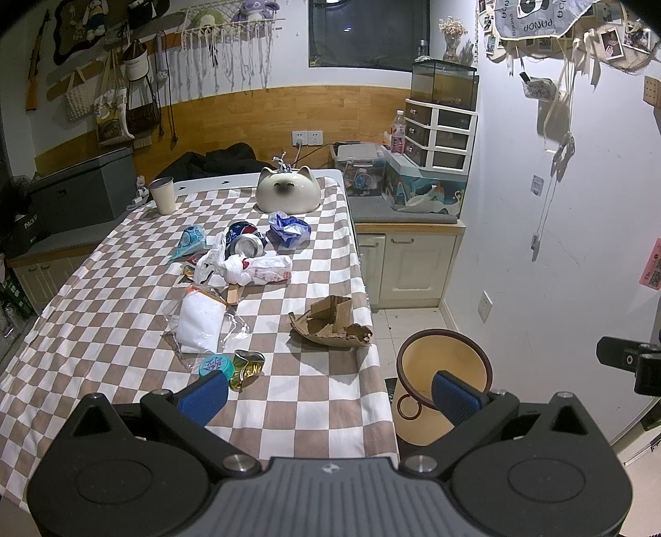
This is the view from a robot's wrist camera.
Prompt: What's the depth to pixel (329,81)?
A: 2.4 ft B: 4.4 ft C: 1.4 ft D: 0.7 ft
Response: B: 4.4 ft

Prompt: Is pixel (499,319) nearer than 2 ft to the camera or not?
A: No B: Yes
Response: A: No

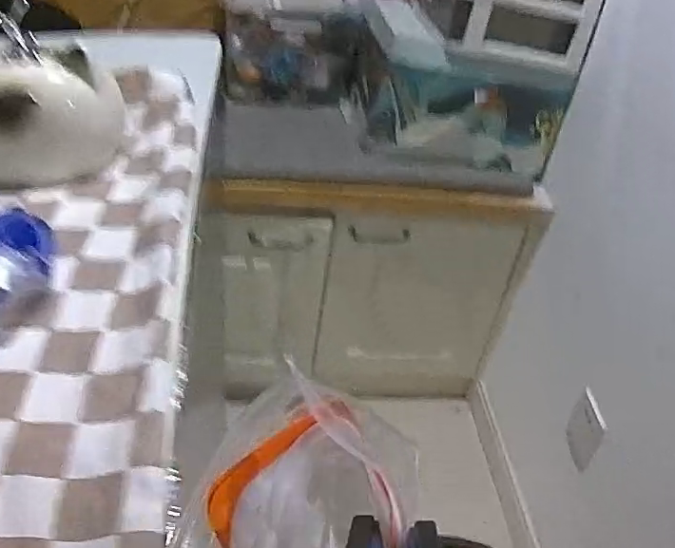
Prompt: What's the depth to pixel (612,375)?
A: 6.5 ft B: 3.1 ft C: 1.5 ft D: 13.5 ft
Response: B: 3.1 ft

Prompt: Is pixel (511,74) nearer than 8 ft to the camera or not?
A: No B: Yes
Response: B: Yes

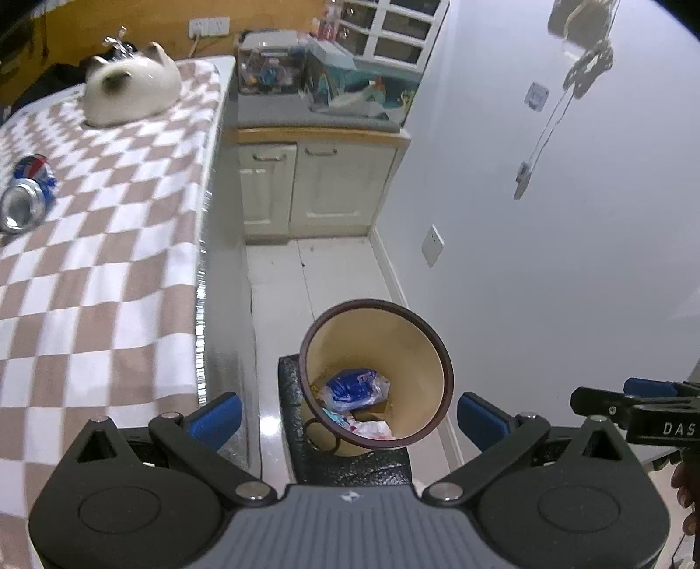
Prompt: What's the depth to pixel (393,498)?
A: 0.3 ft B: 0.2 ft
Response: B: 0.2 ft

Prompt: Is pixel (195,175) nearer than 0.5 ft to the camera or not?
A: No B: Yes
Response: A: No

